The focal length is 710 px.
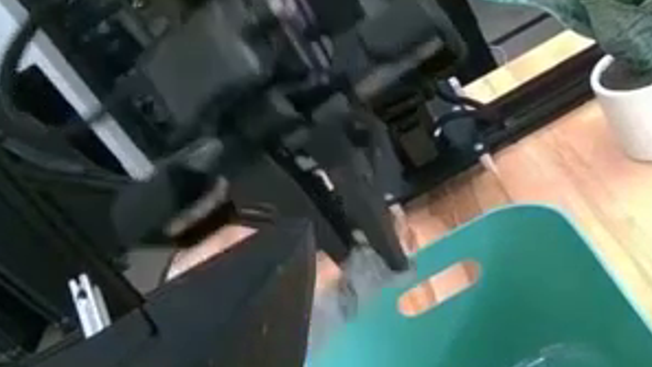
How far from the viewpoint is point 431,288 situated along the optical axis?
19.86 inches

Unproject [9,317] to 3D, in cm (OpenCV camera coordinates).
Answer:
(-123.4, 52.0, 306.9)

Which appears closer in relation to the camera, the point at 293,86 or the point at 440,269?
the point at 293,86

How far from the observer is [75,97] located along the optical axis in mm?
3643

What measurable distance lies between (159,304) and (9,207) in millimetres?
719

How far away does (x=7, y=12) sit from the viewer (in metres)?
3.385

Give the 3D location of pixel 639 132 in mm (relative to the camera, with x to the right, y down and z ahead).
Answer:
(270, -43, 577)

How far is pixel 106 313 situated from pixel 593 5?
57.8 cm

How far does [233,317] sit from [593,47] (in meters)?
0.783

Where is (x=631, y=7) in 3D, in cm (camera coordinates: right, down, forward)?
(23.4, -13.4, 50.8)

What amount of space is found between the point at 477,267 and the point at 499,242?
33mm

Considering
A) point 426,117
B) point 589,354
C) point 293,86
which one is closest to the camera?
point 293,86

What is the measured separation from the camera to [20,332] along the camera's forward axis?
3084 mm

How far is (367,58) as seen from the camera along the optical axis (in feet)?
1.103

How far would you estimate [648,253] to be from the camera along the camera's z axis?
515 millimetres

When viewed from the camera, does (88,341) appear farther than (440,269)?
No

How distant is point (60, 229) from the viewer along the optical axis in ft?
2.485

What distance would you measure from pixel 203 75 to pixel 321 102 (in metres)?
0.054

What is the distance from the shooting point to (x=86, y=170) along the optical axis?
2.402ft

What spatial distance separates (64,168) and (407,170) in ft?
1.097

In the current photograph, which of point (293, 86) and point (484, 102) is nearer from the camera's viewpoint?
point (293, 86)

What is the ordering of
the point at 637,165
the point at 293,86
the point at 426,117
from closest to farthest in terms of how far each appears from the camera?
the point at 293,86, the point at 637,165, the point at 426,117

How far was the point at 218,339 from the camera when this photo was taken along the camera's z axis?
7.3 cm
